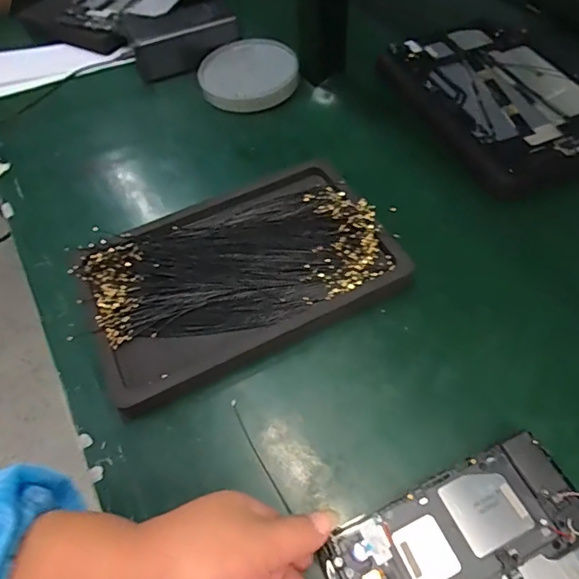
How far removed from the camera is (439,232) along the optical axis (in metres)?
0.405

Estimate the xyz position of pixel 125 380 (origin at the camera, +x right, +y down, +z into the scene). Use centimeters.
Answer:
(-11.6, 6.5, 33.9)

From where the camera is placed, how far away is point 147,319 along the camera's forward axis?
366 mm

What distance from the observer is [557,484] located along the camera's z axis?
0.946 ft

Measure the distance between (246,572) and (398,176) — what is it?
1.097 feet

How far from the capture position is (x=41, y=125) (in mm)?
493

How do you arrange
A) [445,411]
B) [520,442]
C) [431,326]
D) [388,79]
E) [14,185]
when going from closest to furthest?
[520,442] → [445,411] → [431,326] → [14,185] → [388,79]

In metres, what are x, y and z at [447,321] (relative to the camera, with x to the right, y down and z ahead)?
(0.123, 0.025, 0.372)

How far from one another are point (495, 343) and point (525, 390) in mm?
39

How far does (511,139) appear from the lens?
17.75 inches

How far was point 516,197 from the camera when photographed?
42.1cm

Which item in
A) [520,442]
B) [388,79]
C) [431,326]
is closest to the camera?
[520,442]

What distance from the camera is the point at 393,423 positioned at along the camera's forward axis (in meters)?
0.332

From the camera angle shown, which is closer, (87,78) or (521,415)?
(521,415)

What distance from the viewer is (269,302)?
36.9cm

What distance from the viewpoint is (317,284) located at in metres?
0.377

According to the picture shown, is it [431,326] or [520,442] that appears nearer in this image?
[520,442]

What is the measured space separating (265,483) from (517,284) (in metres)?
0.247

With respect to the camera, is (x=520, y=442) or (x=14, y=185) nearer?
(x=520, y=442)

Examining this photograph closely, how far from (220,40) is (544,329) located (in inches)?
17.74

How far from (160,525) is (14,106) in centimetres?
48.0

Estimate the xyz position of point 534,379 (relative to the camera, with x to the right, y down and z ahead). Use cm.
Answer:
(17.6, 6.5, 34.3)

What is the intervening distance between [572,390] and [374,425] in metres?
0.143
